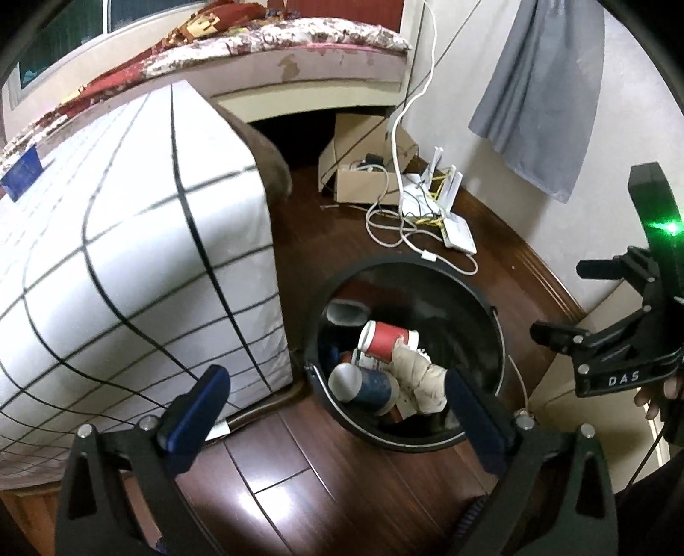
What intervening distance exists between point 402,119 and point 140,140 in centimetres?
100.4

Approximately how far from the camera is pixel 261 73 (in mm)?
465

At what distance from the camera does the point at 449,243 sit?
26.08 inches

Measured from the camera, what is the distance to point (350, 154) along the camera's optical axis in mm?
853

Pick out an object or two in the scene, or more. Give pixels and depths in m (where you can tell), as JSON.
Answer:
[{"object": "grid-patterned sheet", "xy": [128, 240], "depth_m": 0.074}, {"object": "grey cloth", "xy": [539, 99]}, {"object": "cardboard box", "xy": [361, 176], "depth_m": 0.703}, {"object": "bed", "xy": [299, 56]}]

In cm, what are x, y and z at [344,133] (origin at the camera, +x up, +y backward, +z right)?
(56.6, -81.7, 3.7)

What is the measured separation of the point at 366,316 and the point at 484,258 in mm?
506

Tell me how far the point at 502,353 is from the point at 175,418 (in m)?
0.319

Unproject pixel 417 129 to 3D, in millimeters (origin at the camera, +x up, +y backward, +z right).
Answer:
(609, -816, 311)

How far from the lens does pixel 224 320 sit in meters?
0.137

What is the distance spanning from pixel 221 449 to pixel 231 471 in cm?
4.5

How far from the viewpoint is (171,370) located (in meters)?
0.140

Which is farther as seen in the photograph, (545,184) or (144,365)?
(545,184)

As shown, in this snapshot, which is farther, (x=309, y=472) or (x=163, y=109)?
(x=309, y=472)

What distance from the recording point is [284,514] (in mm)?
326

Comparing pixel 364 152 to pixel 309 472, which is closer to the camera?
pixel 309 472

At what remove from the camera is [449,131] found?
0.703 metres

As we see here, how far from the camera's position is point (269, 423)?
1.382 ft
